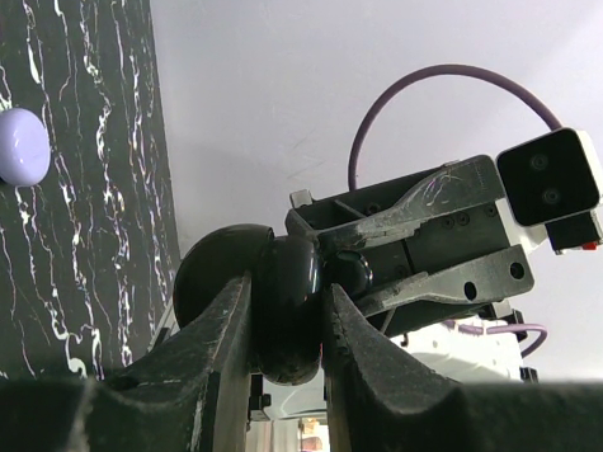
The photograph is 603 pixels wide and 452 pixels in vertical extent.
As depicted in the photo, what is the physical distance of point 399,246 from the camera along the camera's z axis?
0.23 meters

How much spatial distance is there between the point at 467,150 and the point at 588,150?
0.54 meters

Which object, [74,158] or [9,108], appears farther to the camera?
[74,158]

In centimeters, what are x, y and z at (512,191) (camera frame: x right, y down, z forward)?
(10.9, -1.8, 25.7)

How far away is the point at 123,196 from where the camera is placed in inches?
21.21

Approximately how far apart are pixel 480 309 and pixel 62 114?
345 mm

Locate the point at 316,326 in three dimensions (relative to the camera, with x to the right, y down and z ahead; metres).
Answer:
(0.004, 0.027, 0.133)

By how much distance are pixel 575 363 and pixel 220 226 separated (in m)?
0.68

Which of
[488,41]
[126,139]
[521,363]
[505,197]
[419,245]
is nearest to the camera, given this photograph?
[419,245]

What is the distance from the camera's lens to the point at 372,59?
2.356ft

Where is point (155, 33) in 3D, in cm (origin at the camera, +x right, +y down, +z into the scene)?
(-20.7, -27.2, 69.7)

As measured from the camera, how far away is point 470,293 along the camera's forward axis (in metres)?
0.21

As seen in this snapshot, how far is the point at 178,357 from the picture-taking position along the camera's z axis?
0.282 ft

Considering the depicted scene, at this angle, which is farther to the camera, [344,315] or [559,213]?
[559,213]

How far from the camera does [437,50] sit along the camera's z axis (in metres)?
0.71

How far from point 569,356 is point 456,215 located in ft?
2.62

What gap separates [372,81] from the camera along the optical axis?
28.72 inches

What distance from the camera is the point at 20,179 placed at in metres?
0.31

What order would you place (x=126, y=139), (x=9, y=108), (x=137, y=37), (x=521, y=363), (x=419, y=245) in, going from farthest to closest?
(x=137, y=37), (x=126, y=139), (x=521, y=363), (x=9, y=108), (x=419, y=245)

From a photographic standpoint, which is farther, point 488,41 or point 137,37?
point 488,41

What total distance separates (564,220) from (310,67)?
1.761 feet

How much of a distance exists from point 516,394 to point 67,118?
437mm

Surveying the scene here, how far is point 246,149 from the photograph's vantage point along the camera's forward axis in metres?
0.76
